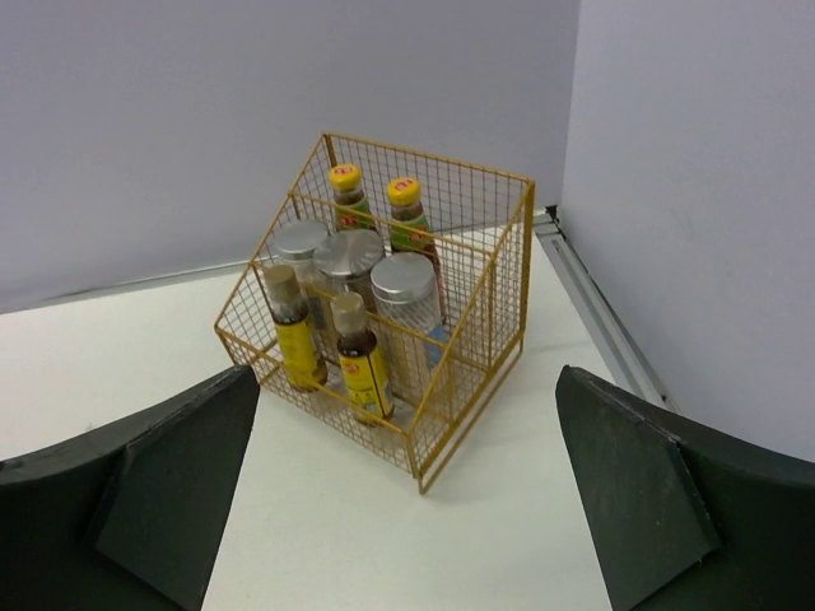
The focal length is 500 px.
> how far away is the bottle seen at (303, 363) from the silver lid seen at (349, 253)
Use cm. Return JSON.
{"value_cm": 13}
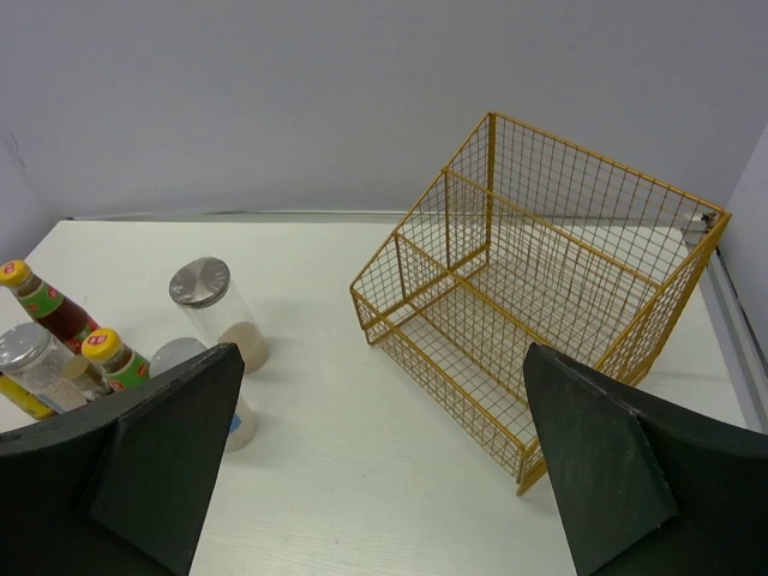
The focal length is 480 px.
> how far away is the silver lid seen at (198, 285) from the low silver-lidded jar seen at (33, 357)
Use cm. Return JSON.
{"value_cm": 19}
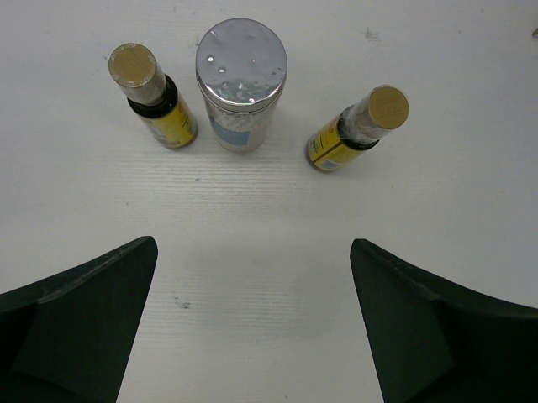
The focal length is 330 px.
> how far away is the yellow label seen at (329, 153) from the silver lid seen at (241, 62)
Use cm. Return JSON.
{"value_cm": 12}
